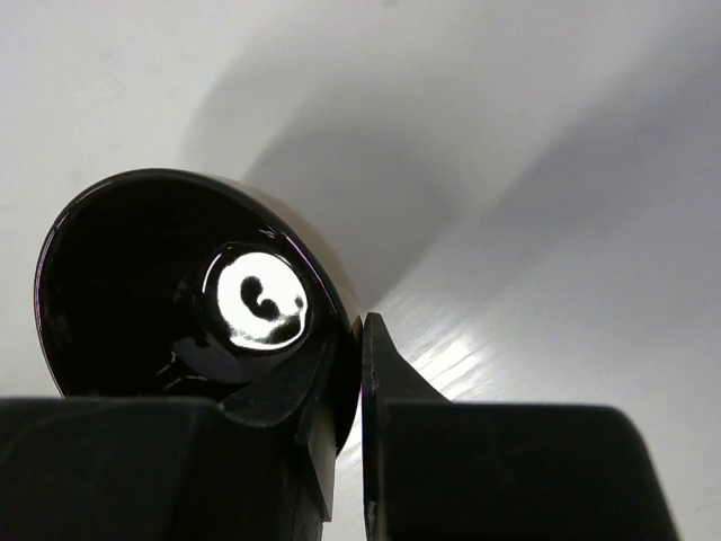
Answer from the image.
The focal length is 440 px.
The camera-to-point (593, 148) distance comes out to 16.0 centimeters.
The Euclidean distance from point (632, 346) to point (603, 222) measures 5.1 centimeters.
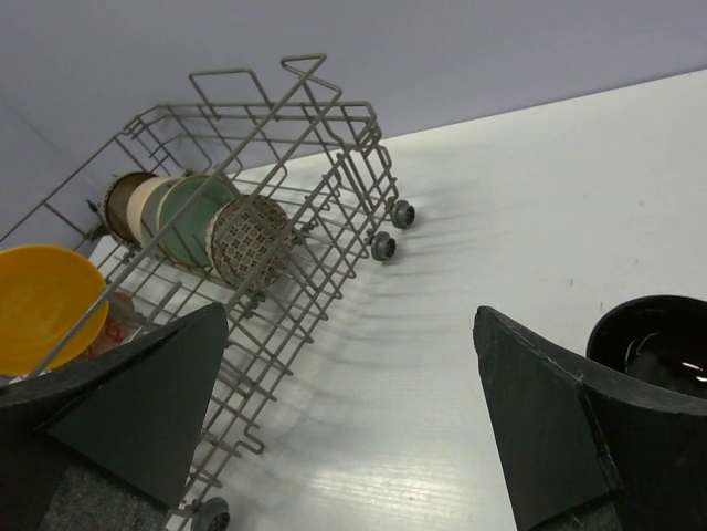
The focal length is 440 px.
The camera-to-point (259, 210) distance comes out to 53.8 centimeters.
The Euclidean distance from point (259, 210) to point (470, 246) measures 25.8 centimeters.
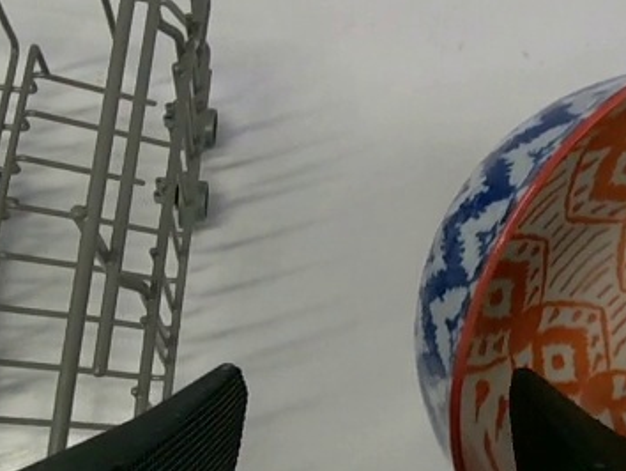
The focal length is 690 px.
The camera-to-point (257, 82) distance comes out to 50.8 centimeters.
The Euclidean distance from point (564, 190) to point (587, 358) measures 5.0 centimeters.
